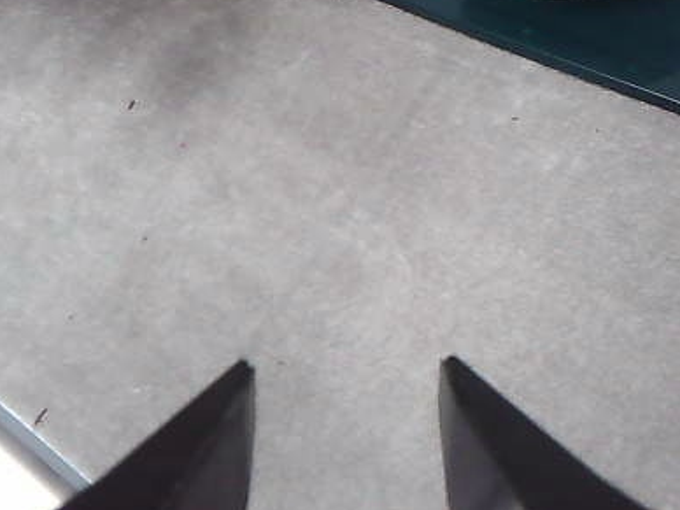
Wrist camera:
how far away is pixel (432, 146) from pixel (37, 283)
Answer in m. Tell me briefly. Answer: That's roughly 0.204 meters.
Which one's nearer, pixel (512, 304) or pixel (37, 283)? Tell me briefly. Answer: Pixel (512, 304) is nearer.
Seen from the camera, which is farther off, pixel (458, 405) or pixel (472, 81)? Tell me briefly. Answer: Pixel (472, 81) is the more distant one.
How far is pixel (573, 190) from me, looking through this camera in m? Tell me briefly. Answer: Roughly 0.317 meters from the viewpoint.
